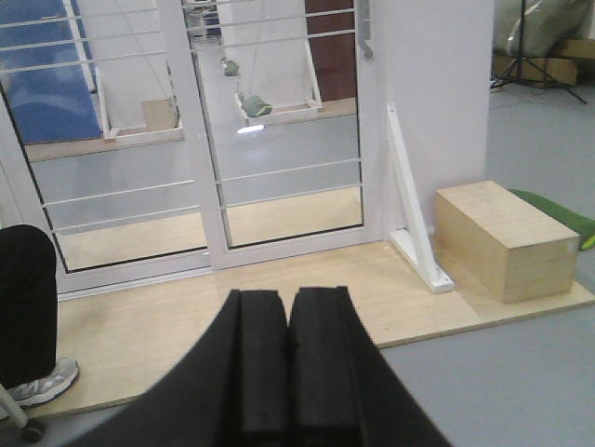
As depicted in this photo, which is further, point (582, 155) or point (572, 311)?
point (582, 155)

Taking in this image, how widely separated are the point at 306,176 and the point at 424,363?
828 mm

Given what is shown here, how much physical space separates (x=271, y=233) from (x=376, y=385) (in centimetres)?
182.6

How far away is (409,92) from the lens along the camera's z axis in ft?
5.75

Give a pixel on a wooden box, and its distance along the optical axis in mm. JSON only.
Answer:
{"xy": [506, 238], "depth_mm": 1441}

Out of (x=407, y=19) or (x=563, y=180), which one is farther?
(x=563, y=180)

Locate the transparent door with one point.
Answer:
(284, 129)

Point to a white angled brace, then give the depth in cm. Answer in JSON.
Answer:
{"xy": [413, 213], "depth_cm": 166.3}

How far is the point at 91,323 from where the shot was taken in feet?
5.41

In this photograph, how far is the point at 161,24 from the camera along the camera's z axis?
1.50 metres

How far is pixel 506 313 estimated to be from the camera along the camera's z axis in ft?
4.67

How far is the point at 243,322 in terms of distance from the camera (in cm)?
10.6

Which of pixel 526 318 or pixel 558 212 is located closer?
pixel 526 318

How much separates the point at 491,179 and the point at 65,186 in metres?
2.03

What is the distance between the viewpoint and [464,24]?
167.2cm

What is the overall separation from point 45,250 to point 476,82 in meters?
1.56

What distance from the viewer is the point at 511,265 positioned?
1.41 m

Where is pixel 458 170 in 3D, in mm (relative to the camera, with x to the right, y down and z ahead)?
(695, -141, 1902)

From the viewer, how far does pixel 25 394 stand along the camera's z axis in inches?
50.89

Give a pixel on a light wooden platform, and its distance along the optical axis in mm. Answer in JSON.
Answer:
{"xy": [187, 317], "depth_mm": 1611}

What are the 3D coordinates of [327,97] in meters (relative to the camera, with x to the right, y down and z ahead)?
(0.142, -0.402, 1.715)
